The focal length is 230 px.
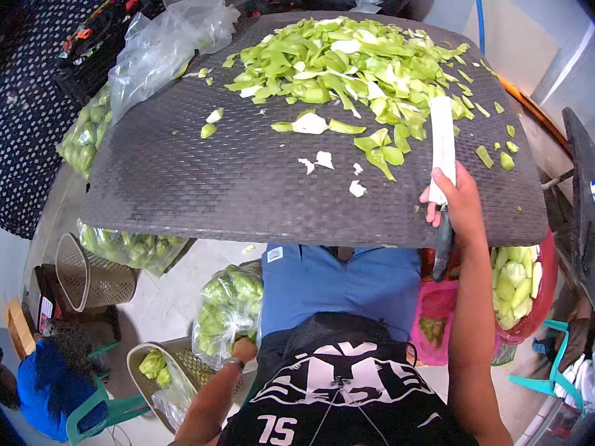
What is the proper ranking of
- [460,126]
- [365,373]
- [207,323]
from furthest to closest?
[207,323], [460,126], [365,373]

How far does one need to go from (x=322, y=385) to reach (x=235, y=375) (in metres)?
0.28

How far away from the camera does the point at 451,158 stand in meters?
0.29

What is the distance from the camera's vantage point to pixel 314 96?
1.266 ft

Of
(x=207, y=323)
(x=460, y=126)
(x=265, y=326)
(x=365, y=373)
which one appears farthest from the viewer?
(x=207, y=323)

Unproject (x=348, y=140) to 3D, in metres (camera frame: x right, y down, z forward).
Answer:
(0.089, -0.145, 0.378)

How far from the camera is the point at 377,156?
363 mm

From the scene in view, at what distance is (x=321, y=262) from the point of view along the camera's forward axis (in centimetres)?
51.5

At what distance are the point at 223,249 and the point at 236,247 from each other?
64mm

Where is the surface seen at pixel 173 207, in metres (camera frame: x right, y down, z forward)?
(-0.225, -0.028, 0.375)

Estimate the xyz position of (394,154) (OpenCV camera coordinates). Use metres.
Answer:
(0.167, -0.117, 0.359)

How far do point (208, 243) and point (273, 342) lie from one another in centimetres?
71.7

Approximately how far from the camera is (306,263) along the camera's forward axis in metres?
0.52

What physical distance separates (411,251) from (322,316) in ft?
0.92

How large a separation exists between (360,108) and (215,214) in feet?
1.09

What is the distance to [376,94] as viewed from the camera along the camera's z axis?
375 millimetres

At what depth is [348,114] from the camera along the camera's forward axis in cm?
39.3

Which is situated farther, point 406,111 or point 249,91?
point 249,91

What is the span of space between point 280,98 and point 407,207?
1.031ft

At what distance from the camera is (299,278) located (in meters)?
0.51

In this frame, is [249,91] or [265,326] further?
[265,326]

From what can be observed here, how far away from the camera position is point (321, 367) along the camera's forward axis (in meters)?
0.32
